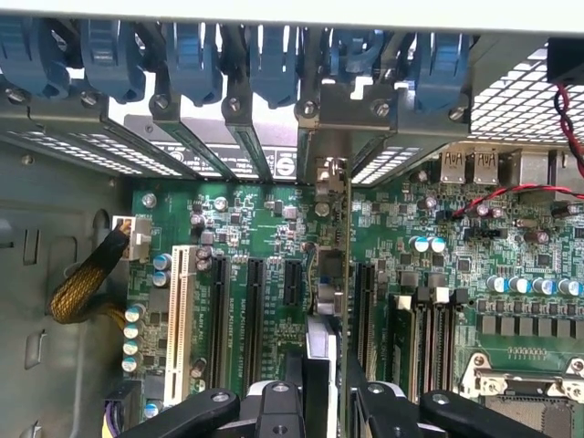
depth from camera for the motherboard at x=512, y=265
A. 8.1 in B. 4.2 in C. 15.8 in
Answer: A
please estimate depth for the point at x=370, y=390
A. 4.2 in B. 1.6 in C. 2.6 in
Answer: A
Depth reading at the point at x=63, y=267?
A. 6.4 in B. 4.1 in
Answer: A
